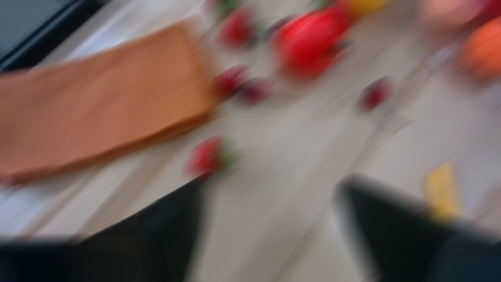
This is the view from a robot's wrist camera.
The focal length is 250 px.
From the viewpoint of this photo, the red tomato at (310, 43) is 22.1 cm away.
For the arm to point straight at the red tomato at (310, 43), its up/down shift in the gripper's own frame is 6.2 cm up.
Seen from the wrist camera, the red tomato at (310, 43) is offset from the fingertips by 4.0 cm right.
